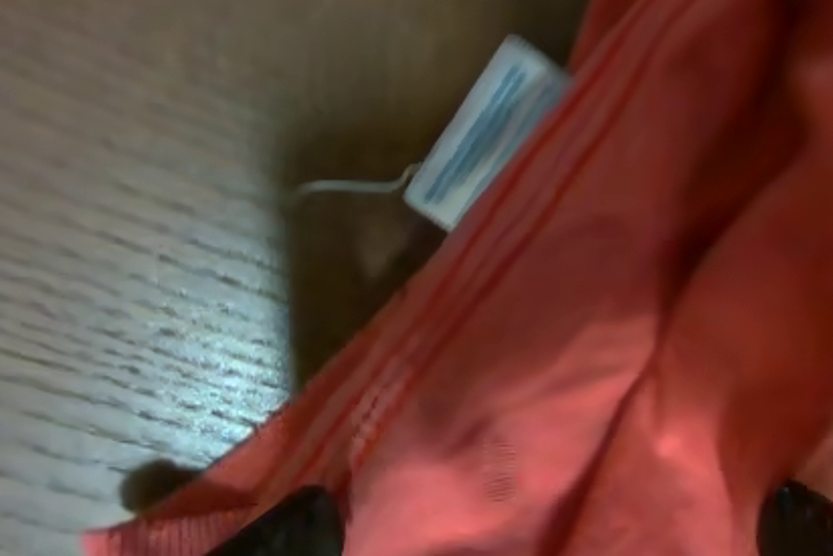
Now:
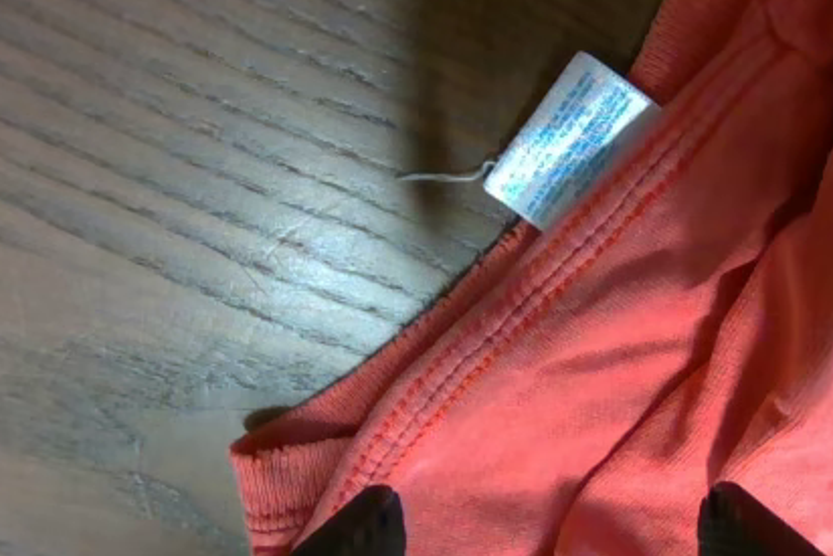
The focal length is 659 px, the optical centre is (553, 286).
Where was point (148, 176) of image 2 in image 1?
out of view
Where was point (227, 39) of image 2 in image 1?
[27, 454]
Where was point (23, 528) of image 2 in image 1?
out of view
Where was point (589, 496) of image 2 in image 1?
out of view
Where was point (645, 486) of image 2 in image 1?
out of view
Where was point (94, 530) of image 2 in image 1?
out of view
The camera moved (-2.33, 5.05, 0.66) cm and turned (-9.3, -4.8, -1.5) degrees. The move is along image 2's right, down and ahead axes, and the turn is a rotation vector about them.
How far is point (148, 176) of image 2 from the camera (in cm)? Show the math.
Same point in image 1: out of view, so can't triangulate
Depth ~ 12.1 cm
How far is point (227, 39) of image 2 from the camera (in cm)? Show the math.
Same point in image 1: (27, 454)
Lens distortion: small
Corrected for the turn = (27, 454) rotated by (9.3, 4.8, 1.5) degrees = (121, 325)
Parallax in y = 325 - 39 = 286 px
Pixels from centre = 325 - 286 = 39 px
Depth = (focal length * move down - pixels from centre * move ahead) / parallax = (659 * 5.05 - 39 * 0.66) / 286 = (3327.95 - 25.74) / 286 = 3302.21 / 286 = 11.5 cm
